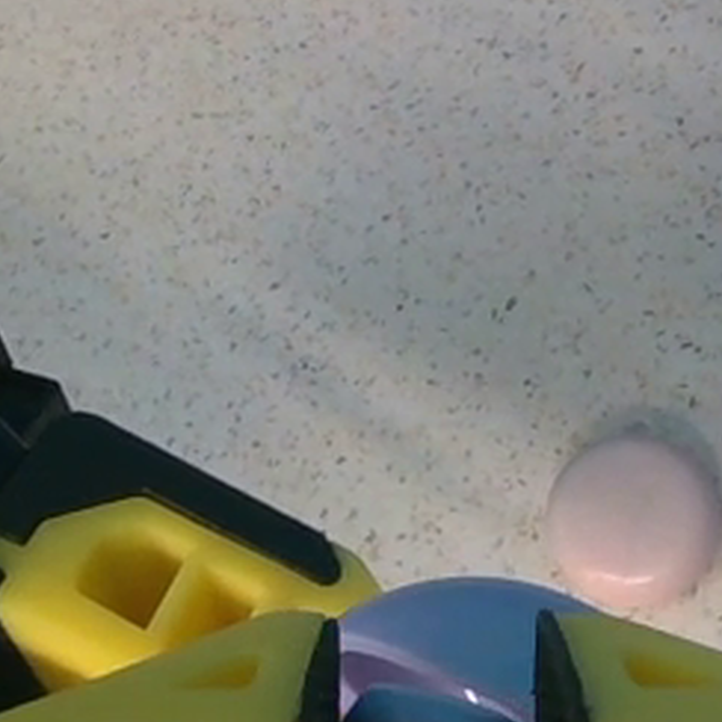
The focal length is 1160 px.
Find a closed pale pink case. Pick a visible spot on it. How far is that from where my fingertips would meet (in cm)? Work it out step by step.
Where the fingertips would meet: at (438, 670), depth ≈ 9.3 cm
Closed pale pink case: at (631, 513), depth ≈ 32.5 cm
Ahead = object depth − fingertip depth = 32.5 − 9.3 = 23.2 cm
Right of the fingertips ≈ 5.8 cm
Down from the fingertips ≈ 4.2 cm
Total distance = √(ahead² + right² + down²) = √(23.2² + 5.8² + 4.2²) = 24.3 cm
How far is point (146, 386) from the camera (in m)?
0.438
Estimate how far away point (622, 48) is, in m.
0.426
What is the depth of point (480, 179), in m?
0.423
